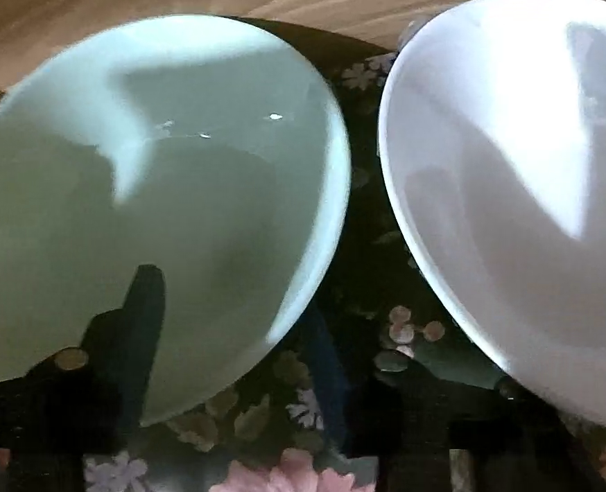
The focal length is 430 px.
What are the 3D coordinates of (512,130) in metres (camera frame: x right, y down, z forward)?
(0.076, -0.037, 0.136)

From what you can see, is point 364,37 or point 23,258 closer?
point 23,258

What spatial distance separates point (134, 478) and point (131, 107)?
14.1 centimetres

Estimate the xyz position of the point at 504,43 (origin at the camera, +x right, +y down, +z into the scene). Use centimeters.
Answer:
(7.3, -6.5, 12.4)

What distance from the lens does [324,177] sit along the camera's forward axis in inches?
4.44

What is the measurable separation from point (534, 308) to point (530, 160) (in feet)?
0.170

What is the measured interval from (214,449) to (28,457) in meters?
0.078

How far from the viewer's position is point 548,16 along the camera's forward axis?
0.119 meters

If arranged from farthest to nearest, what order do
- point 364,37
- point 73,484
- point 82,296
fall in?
1. point 364,37
2. point 82,296
3. point 73,484

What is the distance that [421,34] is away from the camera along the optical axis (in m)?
0.117

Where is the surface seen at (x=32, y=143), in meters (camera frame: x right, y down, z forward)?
(-0.108, -0.039, 0.143)

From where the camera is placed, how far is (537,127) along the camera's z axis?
0.135 meters

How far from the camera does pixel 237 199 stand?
15.2 centimetres

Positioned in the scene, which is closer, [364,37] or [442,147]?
[442,147]

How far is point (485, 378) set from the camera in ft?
0.384

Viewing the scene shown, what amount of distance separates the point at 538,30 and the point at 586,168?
52 mm

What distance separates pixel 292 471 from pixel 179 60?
0.146 metres

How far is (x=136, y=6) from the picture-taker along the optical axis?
0.138 m

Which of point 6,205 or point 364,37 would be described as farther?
point 364,37

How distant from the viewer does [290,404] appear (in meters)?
0.124

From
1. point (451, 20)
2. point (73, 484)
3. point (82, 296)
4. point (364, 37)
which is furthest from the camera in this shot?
point (364, 37)

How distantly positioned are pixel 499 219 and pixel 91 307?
14.6cm

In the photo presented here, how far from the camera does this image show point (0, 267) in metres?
0.127
